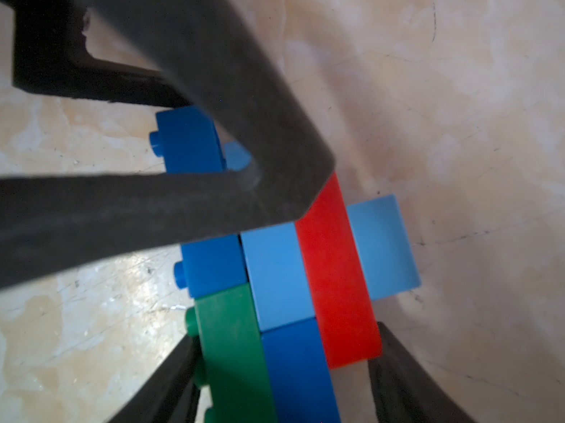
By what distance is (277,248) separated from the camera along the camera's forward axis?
3.32 inches

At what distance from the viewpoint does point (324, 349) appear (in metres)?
0.08

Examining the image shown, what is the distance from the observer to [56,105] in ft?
0.42

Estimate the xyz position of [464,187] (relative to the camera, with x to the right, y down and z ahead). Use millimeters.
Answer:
(92, -12, 122)

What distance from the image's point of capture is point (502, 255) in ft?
0.38

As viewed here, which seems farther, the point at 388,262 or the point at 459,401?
the point at 459,401

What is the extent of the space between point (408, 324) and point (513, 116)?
117mm

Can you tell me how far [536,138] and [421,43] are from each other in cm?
7.7

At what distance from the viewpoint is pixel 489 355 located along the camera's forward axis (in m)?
0.11

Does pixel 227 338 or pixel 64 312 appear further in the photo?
pixel 64 312

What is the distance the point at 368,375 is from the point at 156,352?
3.76 inches

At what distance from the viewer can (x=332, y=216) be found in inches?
3.38

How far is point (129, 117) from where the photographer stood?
4.99 inches

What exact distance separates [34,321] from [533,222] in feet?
0.79

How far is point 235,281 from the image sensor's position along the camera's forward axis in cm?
8.3

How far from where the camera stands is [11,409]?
4.20 inches

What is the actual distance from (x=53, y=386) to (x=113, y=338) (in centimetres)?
3.0

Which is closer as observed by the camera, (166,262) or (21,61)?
(21,61)

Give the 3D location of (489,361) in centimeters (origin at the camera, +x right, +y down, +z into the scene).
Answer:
(9.3, 6.3, 11.0)

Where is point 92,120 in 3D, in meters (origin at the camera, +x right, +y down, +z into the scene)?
(-0.099, -0.045, 0.126)

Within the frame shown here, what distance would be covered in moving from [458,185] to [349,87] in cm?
7.3
